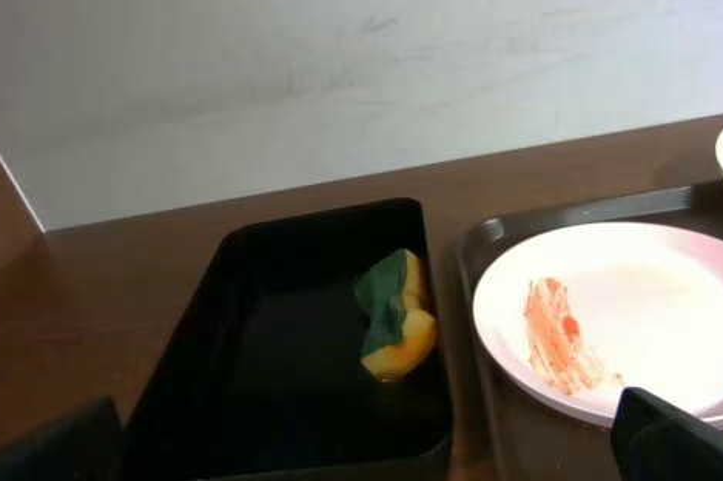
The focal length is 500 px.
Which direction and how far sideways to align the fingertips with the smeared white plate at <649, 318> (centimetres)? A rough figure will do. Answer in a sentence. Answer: The lateral move that lines the hand up with the smeared white plate at <649, 318> is 18 centimeters right.
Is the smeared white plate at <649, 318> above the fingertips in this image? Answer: Yes.
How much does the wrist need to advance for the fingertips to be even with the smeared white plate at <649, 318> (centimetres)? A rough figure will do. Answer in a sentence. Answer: Moving straight along its axis, the tool tip reaches the level of the smeared white plate at <649, 318> after 20 centimeters.
